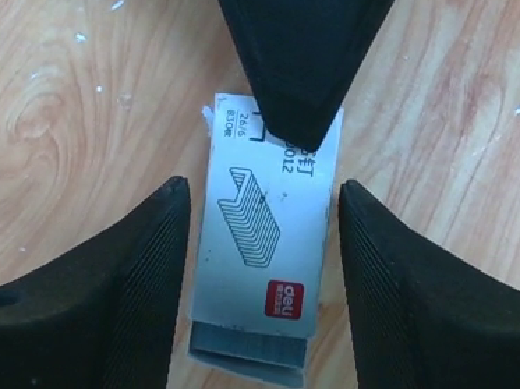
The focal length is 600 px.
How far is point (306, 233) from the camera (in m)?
0.14
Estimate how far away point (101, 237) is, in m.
0.10
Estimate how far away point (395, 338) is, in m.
0.08
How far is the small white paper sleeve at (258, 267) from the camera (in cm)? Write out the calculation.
Physical size ≈ 5.5 cm
Endpoints: (245, 377), (275, 137)
Size in the image = √((275 − 245)² + (377 − 137)²) = 242 px
Distance = focal length × physical size ÷ size in the image = 600 × 5.5 ÷ 242 = 13.6 cm
